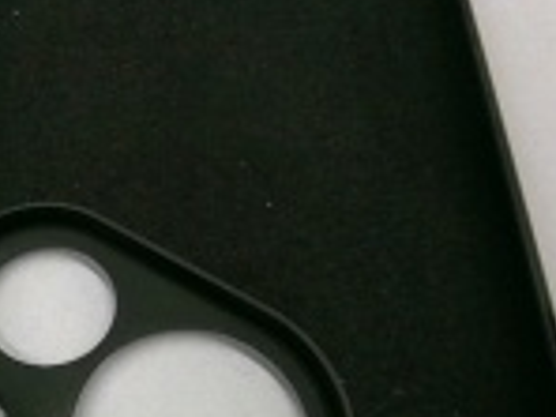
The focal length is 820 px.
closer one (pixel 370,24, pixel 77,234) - Pixel 77,234.
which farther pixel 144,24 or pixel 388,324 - Pixel 144,24.
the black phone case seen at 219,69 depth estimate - 0.126 metres.
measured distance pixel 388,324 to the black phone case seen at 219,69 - 0.046 metres.
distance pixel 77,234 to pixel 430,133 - 0.053 metres.
